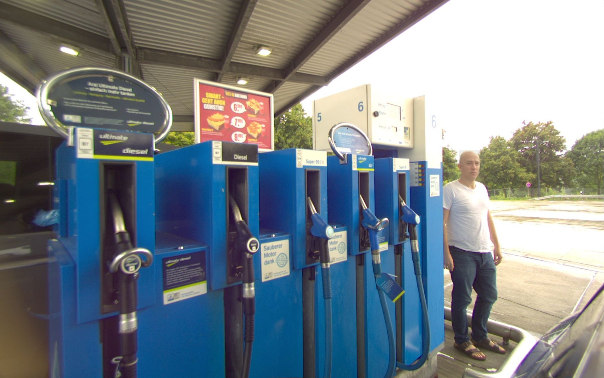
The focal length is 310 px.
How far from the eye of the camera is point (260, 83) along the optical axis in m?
1.39

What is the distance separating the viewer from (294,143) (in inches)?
63.4

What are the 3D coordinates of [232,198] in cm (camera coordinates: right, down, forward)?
(-39, 8, 184)

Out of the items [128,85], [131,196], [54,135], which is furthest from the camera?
[54,135]

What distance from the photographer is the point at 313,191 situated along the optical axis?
1.86m

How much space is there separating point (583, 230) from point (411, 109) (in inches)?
512

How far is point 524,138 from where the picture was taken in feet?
163

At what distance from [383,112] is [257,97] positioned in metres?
0.94

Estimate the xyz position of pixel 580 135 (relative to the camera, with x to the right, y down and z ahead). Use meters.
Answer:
(46.32, -7.90, 51.17)

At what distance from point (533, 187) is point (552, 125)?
9932mm

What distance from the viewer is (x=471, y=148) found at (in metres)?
2.88

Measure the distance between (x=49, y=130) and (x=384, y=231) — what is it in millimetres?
9831

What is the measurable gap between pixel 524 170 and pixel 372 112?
56.9 m

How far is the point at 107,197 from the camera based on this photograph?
143cm

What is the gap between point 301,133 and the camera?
164 cm

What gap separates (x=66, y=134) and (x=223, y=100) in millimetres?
1371

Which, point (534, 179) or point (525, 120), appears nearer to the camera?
point (534, 179)

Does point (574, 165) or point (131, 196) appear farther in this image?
point (574, 165)

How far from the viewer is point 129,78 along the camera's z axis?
1.01 m

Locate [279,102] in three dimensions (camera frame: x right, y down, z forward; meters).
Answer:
(-0.10, -0.43, 1.71)

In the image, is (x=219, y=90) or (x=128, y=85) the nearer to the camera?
(x=128, y=85)

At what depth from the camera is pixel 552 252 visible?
716cm

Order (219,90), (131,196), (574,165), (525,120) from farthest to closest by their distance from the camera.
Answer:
(525,120)
(574,165)
(219,90)
(131,196)
